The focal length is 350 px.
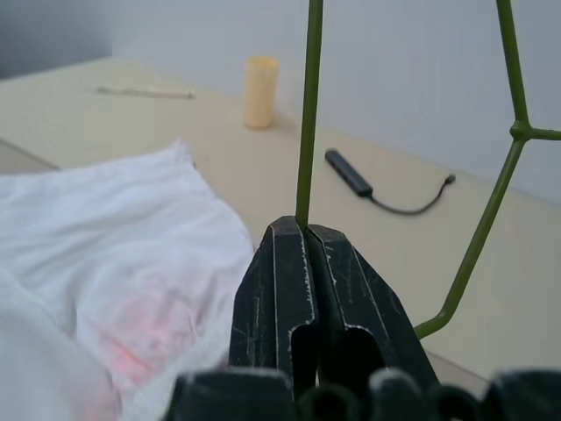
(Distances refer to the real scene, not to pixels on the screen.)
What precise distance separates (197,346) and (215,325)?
2.2 centimetres

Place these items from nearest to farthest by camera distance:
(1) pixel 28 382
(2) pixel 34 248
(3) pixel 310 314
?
(3) pixel 310 314, (1) pixel 28 382, (2) pixel 34 248

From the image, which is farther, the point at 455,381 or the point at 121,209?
the point at 121,209

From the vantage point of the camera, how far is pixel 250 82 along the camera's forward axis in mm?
585

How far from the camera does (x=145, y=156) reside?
0.523 m

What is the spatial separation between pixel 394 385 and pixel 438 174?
0.620 m

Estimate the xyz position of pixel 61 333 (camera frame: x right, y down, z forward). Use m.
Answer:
(-0.165, 0.098, 0.263)

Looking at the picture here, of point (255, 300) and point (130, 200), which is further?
point (130, 200)

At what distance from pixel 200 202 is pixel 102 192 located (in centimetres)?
12.6

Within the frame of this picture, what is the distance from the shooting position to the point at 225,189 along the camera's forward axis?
48.6cm

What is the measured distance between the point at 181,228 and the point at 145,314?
0.126 m

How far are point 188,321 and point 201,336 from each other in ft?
0.063

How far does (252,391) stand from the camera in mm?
45

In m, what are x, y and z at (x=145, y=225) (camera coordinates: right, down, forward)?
(-0.151, 0.021, 0.399)

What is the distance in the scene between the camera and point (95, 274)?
0.329 m

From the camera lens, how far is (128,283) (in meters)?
0.326

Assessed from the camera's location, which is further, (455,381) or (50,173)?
(50,173)

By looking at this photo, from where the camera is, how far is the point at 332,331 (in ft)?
0.198

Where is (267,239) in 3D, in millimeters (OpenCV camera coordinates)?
(-2, 7, 78)

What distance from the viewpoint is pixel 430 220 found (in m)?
0.493

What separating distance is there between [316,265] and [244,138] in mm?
572

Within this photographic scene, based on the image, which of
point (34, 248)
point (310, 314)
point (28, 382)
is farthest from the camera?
point (34, 248)

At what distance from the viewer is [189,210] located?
0.433m
